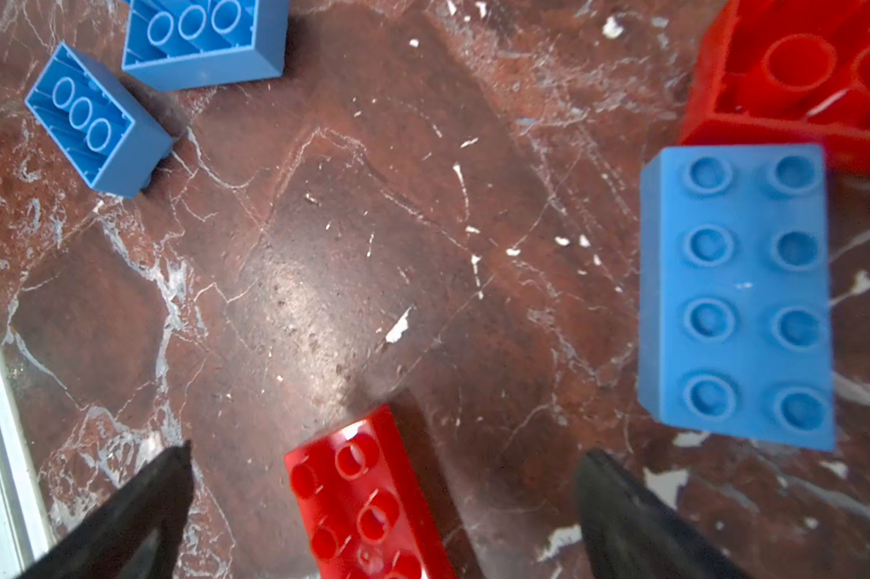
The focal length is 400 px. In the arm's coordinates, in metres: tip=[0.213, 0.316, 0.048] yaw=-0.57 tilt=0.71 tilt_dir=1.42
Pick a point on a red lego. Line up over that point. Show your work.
Red lego: pixel (369, 524)
Where the gripper would land: (411, 423)
Error right in the picture: about -0.008 m
Error up in the picture: about -0.021 m
Picture right, in the arm's axes = (cos(yaw), sin(yaw)) = (cos(-0.57), sin(-0.57)) = (0.842, -0.540)
Picture up, in the arm's axes = (-sin(yaw), cos(yaw)) = (0.540, 0.842)
Move = error right * picture right + error up * picture up = -0.008 * (0.842, -0.540) + (-0.021) * (0.540, 0.842) = (-0.018, -0.013) m
Target = tip + move = (0.213, 0.316) + (-0.018, -0.013) = (0.195, 0.303) m
Distance to move = sqrt((-0.018)^2 + (-0.013)^2) = 0.022 m
Lined up to begin with (within 0.02 m)? 0.022 >= 0.02, so no
